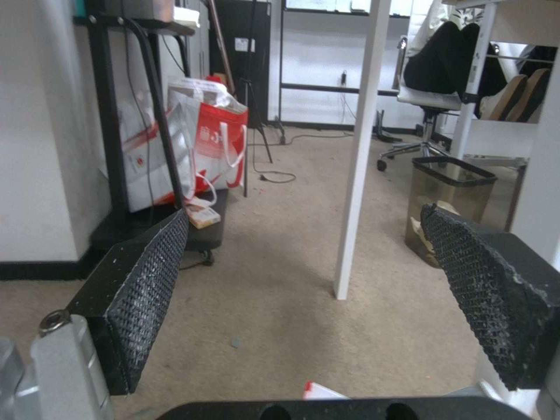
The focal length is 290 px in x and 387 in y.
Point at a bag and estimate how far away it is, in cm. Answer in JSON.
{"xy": [214, 117], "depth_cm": 110.2}
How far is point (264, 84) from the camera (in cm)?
266.8
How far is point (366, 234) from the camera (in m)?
1.251
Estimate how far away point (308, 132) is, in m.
2.726
